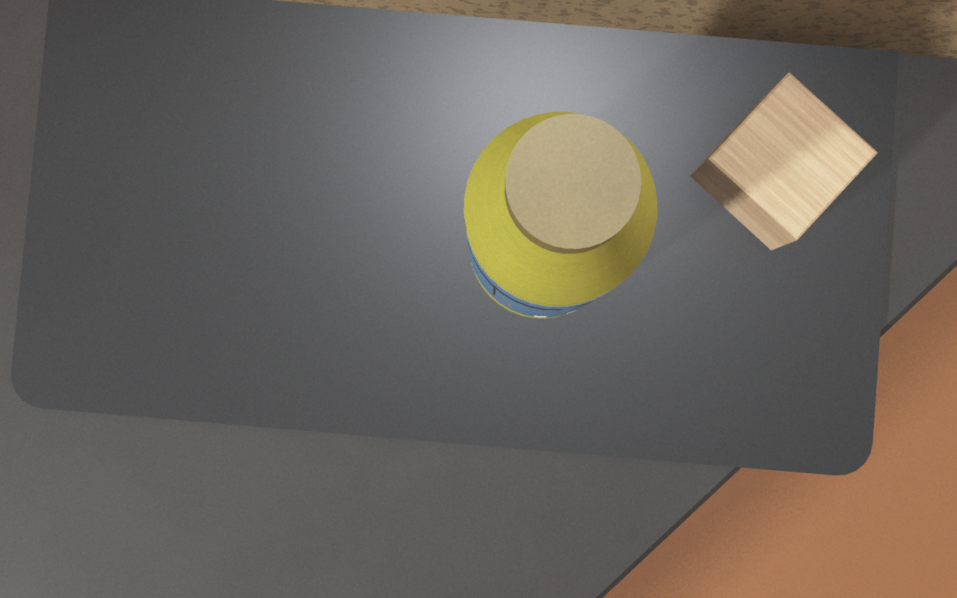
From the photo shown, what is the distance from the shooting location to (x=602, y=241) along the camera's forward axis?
0.277 meters

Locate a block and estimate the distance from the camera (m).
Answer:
(783, 164), 0.394 m

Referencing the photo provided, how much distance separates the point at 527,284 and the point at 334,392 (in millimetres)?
133

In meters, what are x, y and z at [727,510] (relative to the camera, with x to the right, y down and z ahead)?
(0.232, 0.196, 1.169)

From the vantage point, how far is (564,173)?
278 millimetres

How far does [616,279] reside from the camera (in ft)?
1.048

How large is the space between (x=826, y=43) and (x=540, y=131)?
193mm

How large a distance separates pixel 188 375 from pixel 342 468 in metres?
0.062

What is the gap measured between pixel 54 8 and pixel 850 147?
27.2 cm

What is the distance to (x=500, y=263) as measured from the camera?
31.5 centimetres

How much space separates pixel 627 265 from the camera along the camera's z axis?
318 millimetres

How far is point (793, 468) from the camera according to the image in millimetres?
427

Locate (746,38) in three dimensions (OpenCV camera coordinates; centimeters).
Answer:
(9.2, -9.0, 43.4)

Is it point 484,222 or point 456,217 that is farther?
point 456,217

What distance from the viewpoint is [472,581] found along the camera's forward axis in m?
0.429

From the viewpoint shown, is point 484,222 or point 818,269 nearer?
point 484,222

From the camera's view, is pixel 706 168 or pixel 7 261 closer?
pixel 706 168

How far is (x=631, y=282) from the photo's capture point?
16.95 inches
